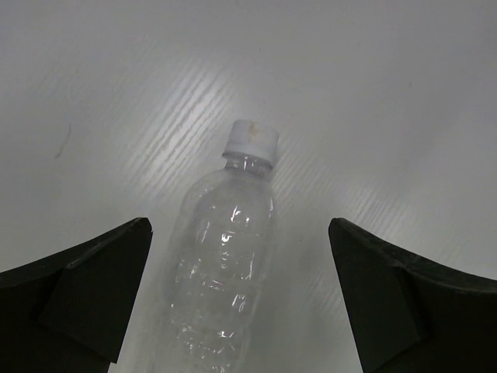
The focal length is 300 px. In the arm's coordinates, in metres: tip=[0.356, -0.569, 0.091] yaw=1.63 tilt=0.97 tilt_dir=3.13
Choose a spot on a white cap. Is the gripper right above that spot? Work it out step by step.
White cap: at (254, 139)
Where the gripper would land: (233, 221)
Offset right in the image: about 0.014 m
Offset up in the image: about 0.058 m
Image right, in the arm's axes = (cos(yaw), sin(yaw)) = (cos(1.63), sin(1.63)) = (-0.059, 0.998)
Image up, in the arm's axes = (-sin(yaw), cos(yaw)) = (-0.998, -0.059)
Move = offset right * image right + offset up * image up = 0.014 * (-0.059, 0.998) + 0.058 * (-0.998, -0.059) = (-0.059, 0.011) m
New position = tip + move = (0.356, -0.569) + (-0.059, 0.011) = (0.297, -0.558) m
Distance to move = sqrt((-0.059)^2 + 0.011^2) = 0.060 m
Lined up (within 0.02 m)? 0.060 >= 0.02, so no
